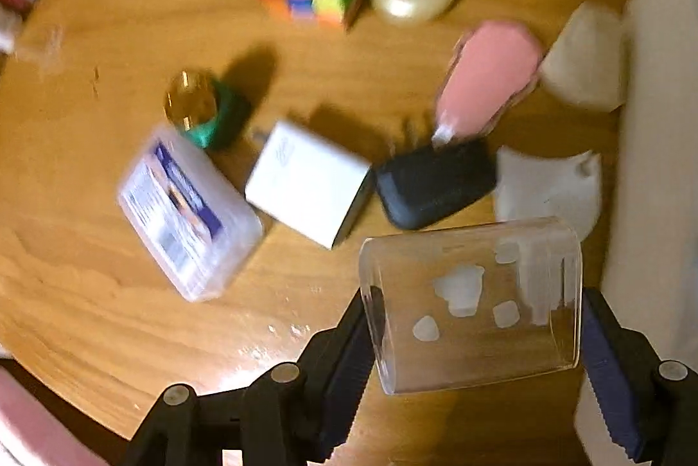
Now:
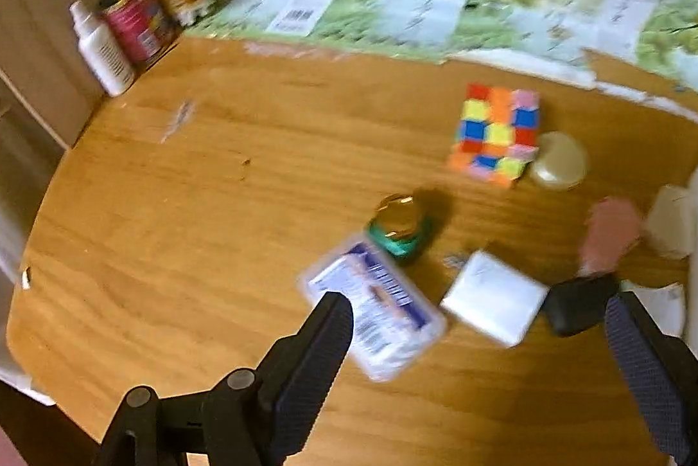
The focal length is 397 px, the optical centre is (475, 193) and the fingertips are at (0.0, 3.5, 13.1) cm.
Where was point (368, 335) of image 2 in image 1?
[172, 248]
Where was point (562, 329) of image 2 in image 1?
[405, 219]
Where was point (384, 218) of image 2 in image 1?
[175, 105]
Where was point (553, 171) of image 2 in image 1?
out of view
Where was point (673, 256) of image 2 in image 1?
[592, 108]
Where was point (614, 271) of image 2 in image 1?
[488, 135]
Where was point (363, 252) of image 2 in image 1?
[159, 151]
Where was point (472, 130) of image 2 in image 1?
out of view
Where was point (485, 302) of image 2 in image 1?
[294, 192]
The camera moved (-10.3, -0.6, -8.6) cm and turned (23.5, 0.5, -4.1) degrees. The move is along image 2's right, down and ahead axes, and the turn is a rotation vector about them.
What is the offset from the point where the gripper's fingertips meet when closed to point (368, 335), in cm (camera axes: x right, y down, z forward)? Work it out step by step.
Match in image 1: (172, 248)
Lens distortion: too large to triangulate
Depth: about 22.6 cm
Right of the camera: about -6.6 cm
Down from the camera: about 8.7 cm
From the fingertips = (right, down, depth) - fingertips = (-6.6, 8.7, 22.6) - (0.0, 3.5, 13.1) = (-6.6, 5.2, 9.5) cm
Would closing now pinch that exact spot? no
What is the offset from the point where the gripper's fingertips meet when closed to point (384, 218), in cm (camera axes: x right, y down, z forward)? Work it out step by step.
Match in image 1: (175, 105)
Lens distortion: too large to triangulate
Depth: about 25.4 cm
Right of the camera = (x - centre x) * depth / focal length = (384 - 475) * 25.4 / 397 = -5.8 cm
Down from the camera = (y - centre y) * depth / focal length = (218 - 193) * 25.4 / 397 = 1.6 cm
From the fingertips = (right, down, depth) - fingertips = (-5.8, 1.6, 25.4) - (0.0, 3.5, 13.1) = (-5.8, -1.9, 12.3) cm
Would closing now pinch that exact spot? no
